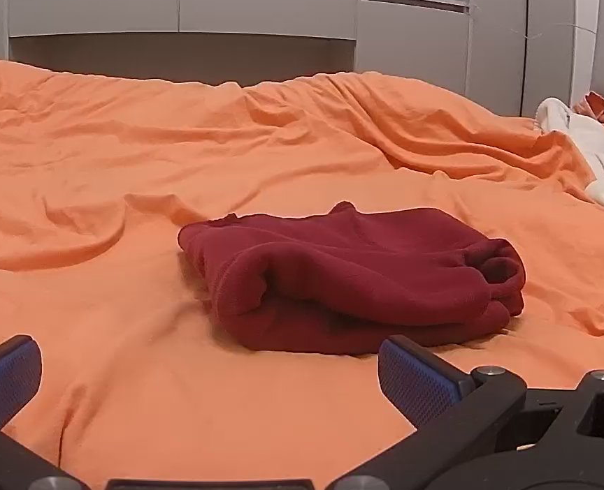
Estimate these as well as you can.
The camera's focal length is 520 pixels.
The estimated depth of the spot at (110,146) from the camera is 951 mm.
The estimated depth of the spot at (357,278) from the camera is 303 mm.
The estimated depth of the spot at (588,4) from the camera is 1845 mm.
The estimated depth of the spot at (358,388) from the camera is 273 mm.
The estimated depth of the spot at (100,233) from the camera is 543 mm.
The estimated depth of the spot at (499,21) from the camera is 1932 mm.
